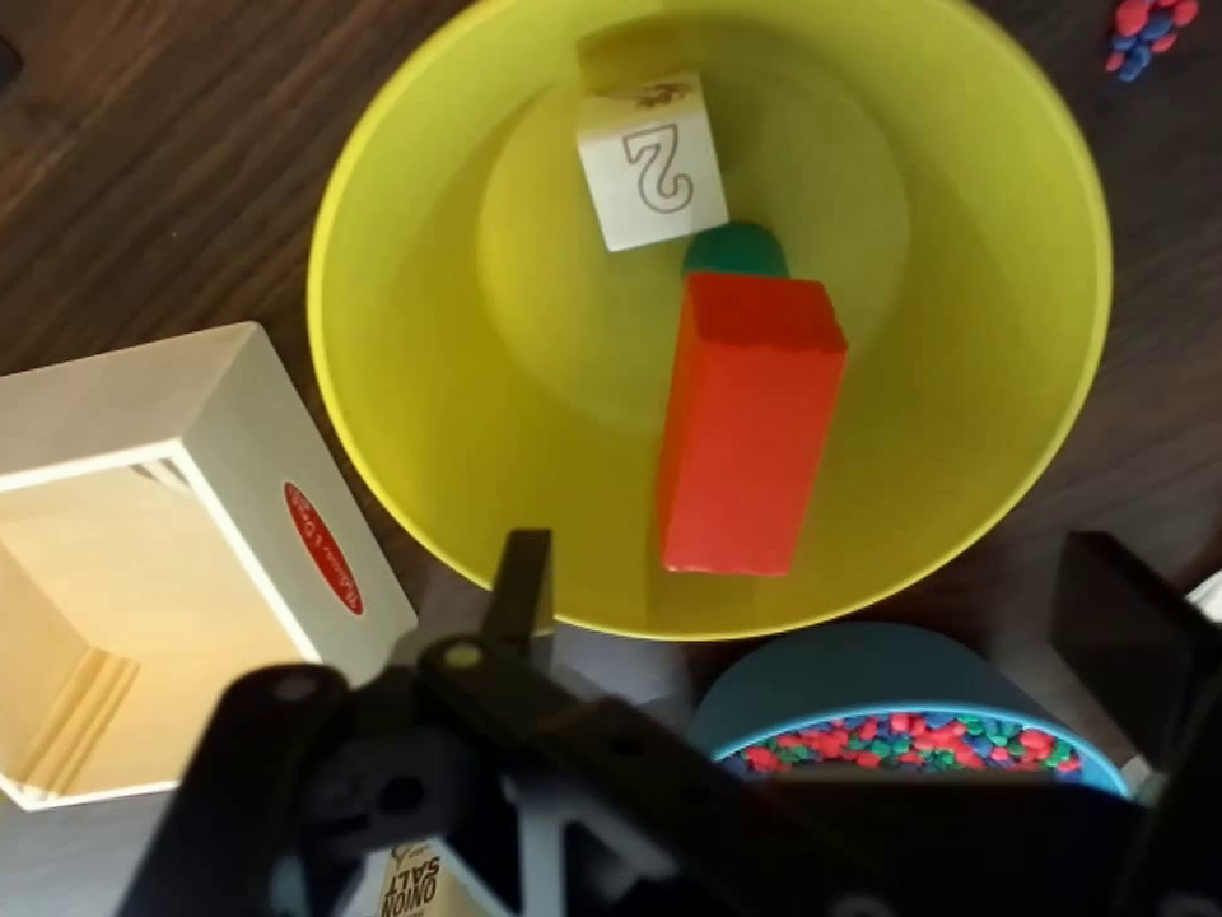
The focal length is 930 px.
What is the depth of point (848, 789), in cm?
9.5
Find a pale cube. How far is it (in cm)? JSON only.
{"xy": [656, 172], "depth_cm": 20.8}
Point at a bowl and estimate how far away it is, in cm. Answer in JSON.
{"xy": [988, 383], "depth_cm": 23.6}
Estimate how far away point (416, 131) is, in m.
0.191
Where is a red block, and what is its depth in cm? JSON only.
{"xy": [752, 447], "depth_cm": 18.8}
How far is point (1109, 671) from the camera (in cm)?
14.2
